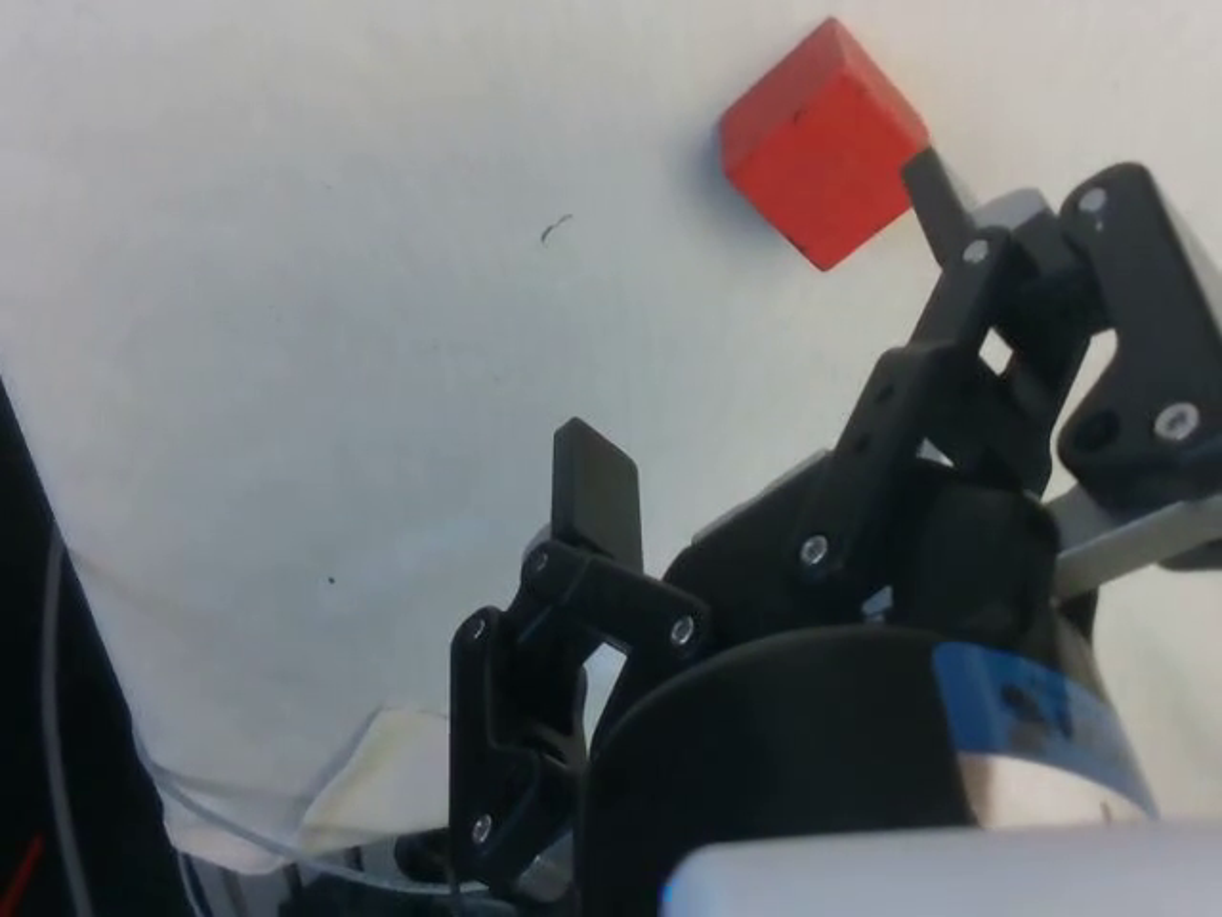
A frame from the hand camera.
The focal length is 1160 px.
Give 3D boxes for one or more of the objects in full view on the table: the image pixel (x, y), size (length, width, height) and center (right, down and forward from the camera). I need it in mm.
- red cube: [820, 146], [51, 51, 54], [70, -105, 379] mm

